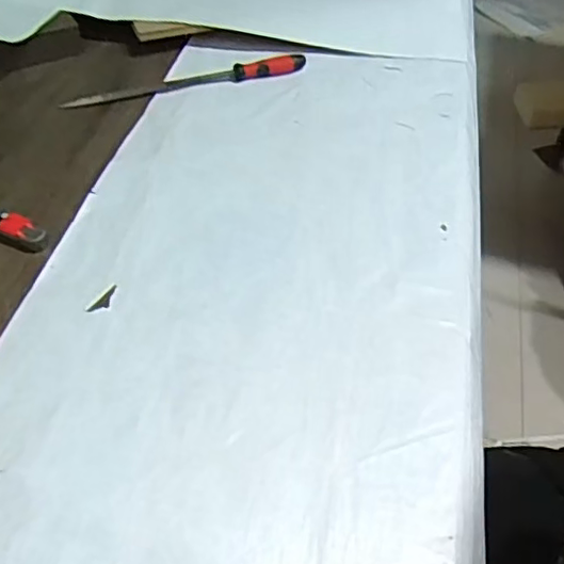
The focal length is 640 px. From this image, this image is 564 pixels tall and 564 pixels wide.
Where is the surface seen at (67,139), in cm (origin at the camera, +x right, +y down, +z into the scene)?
(-15.6, -10.4, 46.6)

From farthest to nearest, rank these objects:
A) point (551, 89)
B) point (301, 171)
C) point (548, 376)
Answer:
point (551, 89)
point (548, 376)
point (301, 171)

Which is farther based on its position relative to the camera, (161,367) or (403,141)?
(403,141)

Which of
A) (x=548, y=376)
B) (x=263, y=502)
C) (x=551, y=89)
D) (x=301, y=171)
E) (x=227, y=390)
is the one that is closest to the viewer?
(x=263, y=502)

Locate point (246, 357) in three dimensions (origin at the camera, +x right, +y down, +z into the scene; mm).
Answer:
(-19, 41, 348)

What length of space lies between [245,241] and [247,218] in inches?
0.82

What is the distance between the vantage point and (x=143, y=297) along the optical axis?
371 millimetres

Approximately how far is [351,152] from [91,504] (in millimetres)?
294

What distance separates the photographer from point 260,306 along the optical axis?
1.219 feet

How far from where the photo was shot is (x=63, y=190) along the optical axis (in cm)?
43.2

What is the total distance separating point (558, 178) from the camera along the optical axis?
152.5 centimetres

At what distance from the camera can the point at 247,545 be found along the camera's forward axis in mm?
284

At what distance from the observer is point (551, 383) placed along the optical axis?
3.918 feet

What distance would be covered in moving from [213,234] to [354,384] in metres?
0.14

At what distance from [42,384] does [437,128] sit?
13.21 inches

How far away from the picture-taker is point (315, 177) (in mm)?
446

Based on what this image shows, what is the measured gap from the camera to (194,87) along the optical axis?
0.50 meters

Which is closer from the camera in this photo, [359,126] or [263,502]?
[263,502]

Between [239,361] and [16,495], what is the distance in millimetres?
122

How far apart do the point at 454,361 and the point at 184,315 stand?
15.1cm

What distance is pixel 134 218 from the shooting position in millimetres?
411

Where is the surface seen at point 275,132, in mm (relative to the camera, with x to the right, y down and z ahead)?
(-5, -110, 474)
